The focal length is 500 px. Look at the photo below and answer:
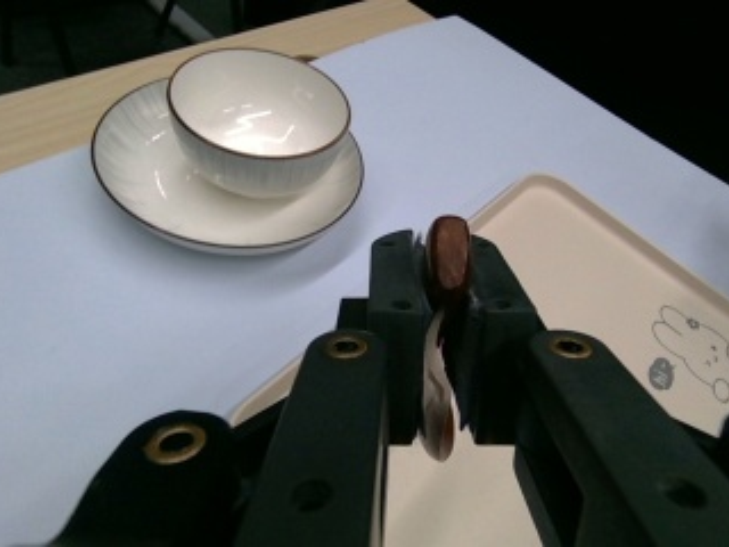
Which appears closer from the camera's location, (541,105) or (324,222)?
(324,222)

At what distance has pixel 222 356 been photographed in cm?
29.1

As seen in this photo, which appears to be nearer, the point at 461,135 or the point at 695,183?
the point at 461,135

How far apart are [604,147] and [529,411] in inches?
21.27

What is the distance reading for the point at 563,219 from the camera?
1.423 ft

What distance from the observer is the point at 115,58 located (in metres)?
1.449

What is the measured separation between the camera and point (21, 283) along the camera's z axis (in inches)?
11.52

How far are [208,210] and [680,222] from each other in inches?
17.50

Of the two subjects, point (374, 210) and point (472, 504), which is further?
point (374, 210)

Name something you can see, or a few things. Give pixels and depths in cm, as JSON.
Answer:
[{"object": "handle", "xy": [445, 260], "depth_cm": 9.4}]

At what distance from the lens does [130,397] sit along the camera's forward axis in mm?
267

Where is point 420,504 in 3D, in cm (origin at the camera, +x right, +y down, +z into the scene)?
(3.0, 12.3, 26.1)

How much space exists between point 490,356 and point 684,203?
0.532m

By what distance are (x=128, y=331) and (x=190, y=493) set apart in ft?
0.863

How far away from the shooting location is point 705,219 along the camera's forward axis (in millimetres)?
491

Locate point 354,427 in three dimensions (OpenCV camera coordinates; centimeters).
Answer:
(-0.1, 1.8, 5.8)

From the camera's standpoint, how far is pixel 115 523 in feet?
0.161

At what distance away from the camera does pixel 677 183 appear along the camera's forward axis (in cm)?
52.2
